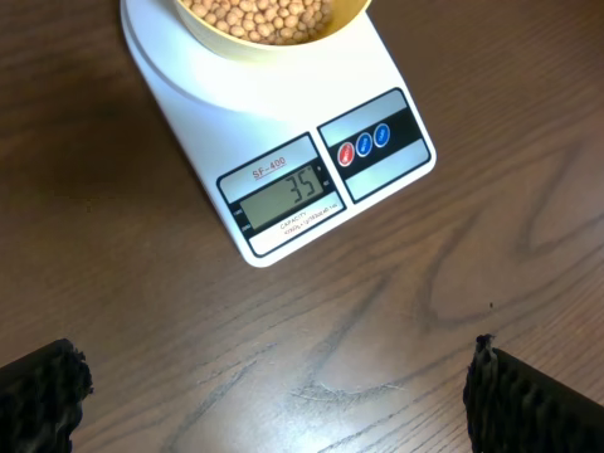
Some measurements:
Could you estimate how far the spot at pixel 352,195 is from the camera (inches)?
10.6

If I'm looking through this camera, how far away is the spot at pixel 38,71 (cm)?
24.3

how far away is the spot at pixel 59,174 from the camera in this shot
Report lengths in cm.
24.1

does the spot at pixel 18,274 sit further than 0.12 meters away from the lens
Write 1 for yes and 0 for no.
1

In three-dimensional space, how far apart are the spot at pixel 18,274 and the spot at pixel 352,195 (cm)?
20.9

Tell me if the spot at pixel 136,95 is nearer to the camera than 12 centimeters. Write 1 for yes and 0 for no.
0

